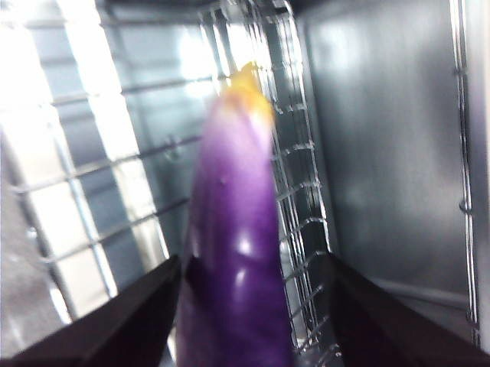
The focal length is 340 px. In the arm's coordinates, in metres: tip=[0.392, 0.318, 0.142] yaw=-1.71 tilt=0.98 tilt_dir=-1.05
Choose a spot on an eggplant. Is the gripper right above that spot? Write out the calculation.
Eggplant: pixel (238, 252)
Where the gripper would land: (253, 265)
Gap right in the picture ≈ -0.013 m
Gap up in the picture ≈ 0.005 m
Picture right, in the arm's axes = (cos(yaw), sin(yaw)) = (cos(-1.71), sin(-1.71)) = (-0.139, -0.990)
Picture up, in the arm's axes = (-sin(yaw), cos(yaw)) = (0.990, -0.139)
Move = gap right × picture right + gap up × picture up = -0.013 × (-0.139, -0.990) + 0.005 × (0.990, -0.139) = (0.007, 0.012) m
Goal = tip + move = (0.392, 0.318) + (0.007, 0.012) = (0.399, 0.330) m
Distance to move = √(0.007² + 0.012²) = 0.014 m
Lined up (within 0.02 m)? 0.014 < 0.02, so yes
